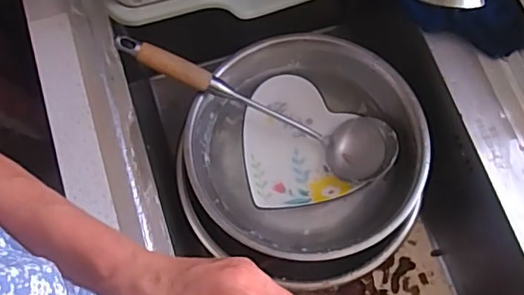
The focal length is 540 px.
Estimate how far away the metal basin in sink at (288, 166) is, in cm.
68.1
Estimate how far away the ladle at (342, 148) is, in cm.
66.5
